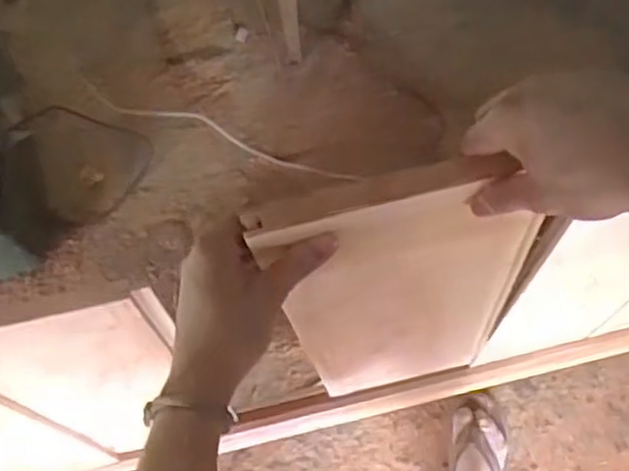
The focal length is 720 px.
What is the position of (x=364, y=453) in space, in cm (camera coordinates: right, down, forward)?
(9.6, 41.4, 136.6)

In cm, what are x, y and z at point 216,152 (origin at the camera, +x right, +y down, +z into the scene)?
(-21.0, -18.0, 154.8)

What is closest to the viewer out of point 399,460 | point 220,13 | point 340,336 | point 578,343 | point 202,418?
point 202,418

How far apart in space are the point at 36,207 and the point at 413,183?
1.020m

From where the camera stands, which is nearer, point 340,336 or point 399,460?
point 340,336

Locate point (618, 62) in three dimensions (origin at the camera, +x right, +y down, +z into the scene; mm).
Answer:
(680, -388, 1601)

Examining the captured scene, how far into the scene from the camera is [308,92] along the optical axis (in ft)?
5.279

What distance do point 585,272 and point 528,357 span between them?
17.7 cm

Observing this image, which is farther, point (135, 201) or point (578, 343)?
point (135, 201)

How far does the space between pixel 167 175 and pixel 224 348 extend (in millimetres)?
1135

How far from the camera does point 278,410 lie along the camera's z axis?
1236 mm

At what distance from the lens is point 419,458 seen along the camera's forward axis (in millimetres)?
1348

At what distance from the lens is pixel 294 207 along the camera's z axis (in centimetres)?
46.6

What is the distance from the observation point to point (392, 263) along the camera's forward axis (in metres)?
0.604

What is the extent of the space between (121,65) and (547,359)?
1072mm

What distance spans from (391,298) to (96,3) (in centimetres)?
127.3

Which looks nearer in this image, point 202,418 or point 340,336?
point 202,418

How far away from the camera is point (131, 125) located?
150.4cm

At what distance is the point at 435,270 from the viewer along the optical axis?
630 mm

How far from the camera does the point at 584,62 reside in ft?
5.371

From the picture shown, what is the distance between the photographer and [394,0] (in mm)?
1617

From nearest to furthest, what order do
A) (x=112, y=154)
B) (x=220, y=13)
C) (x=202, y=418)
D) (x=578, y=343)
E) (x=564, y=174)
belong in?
(x=564, y=174) → (x=202, y=418) → (x=578, y=343) → (x=112, y=154) → (x=220, y=13)

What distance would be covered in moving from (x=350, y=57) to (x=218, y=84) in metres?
0.300
